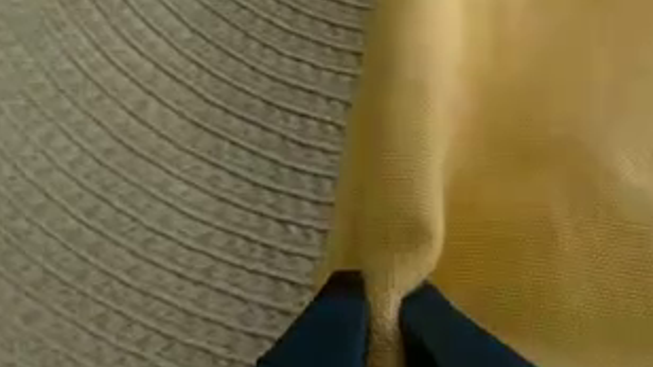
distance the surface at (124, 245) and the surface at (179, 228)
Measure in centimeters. 0.9 centimeters
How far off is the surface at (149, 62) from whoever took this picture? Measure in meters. 0.128 meters
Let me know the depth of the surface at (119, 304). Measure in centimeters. 11.1 centimeters
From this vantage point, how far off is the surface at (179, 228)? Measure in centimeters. 11.6 centimeters
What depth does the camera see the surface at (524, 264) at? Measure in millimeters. 115 millimeters
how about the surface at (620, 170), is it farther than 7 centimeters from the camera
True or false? true
